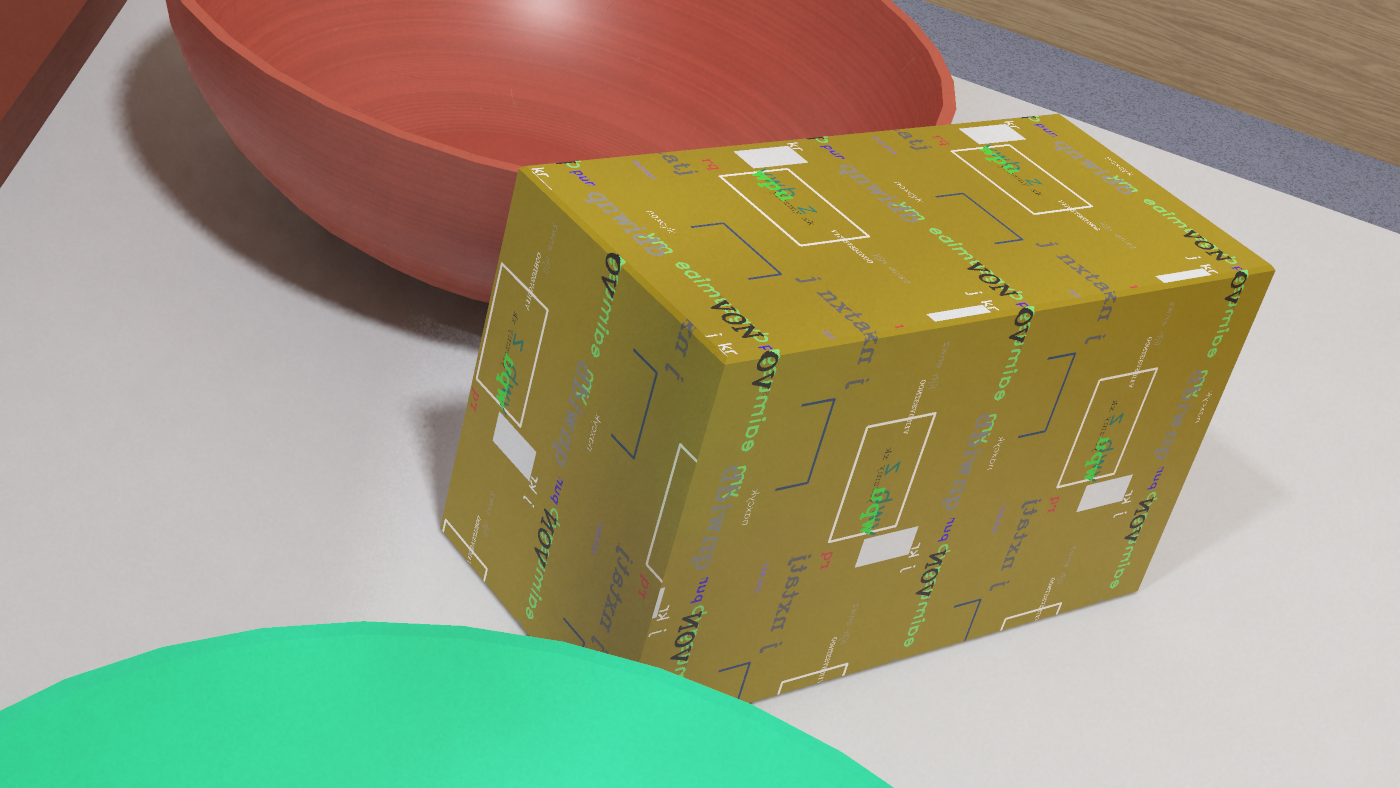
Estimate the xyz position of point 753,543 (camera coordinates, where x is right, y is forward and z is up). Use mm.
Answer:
(9, 360, -24)

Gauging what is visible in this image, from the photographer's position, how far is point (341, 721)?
1.057 feet

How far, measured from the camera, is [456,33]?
55.3cm

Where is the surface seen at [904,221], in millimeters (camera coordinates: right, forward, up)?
(35, 384, 30)

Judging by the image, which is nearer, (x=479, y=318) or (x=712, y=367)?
(x=712, y=367)

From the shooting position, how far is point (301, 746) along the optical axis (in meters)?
0.32

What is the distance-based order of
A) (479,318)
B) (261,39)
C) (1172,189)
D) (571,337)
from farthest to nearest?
1. (1172,189)
2. (261,39)
3. (479,318)
4. (571,337)

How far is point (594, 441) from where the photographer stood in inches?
14.24

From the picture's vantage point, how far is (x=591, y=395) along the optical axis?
361 mm

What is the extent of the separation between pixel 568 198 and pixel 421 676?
8.4 centimetres

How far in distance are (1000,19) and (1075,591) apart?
8.245 ft

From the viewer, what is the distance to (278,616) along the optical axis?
377 millimetres

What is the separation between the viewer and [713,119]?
0.55 m

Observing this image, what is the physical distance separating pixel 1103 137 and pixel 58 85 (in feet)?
0.97

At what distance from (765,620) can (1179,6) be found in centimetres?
254.1

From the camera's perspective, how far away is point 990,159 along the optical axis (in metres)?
0.41

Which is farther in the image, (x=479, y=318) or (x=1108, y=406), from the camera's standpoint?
(x=479, y=318)
